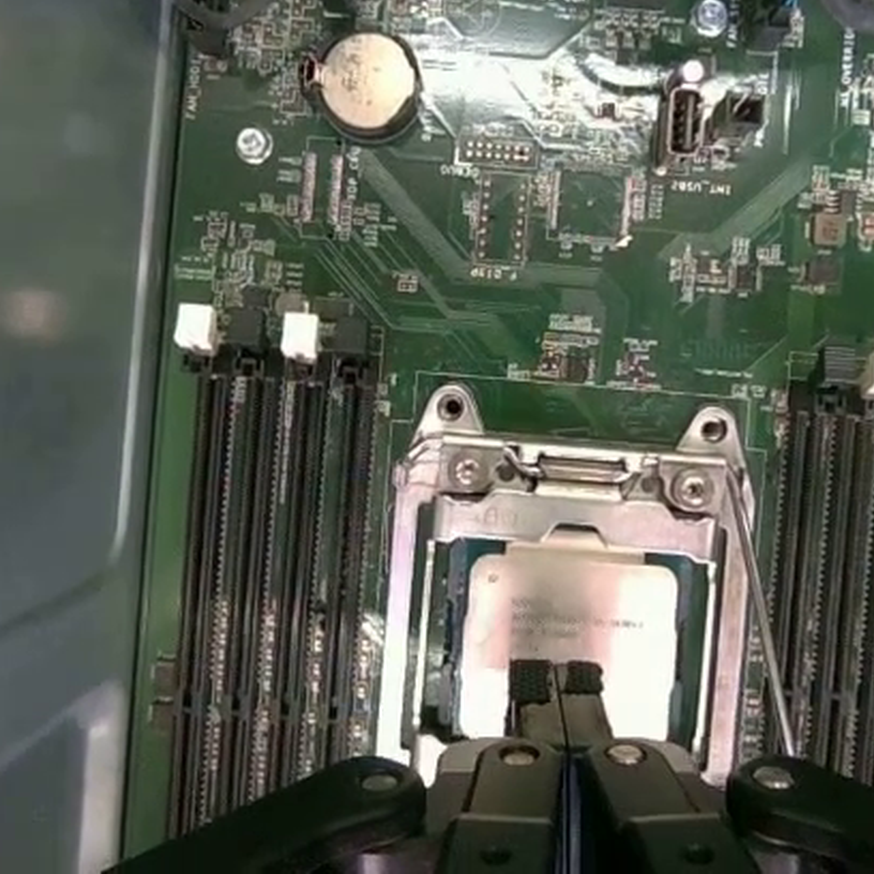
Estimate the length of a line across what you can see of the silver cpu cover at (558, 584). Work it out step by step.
True size ≈ 7.6 cm
Endpoints: (388, 573), (747, 598)
Apparent size = √((747 − 388)² + (598 − 573)²) = 360 px
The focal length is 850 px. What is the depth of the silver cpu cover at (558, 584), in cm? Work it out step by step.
Depth = focal length × true size ÷ apparent size = 850 × 7.6 ÷ 360 = 17.9 cm
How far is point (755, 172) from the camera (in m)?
0.182
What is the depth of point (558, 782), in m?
0.107
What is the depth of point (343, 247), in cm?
18.1
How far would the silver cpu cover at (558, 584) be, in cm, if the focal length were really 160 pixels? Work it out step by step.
Depth = focal length × true size ÷ apparent size = 160 × 7.6 ÷ 360 = 3.4 cm
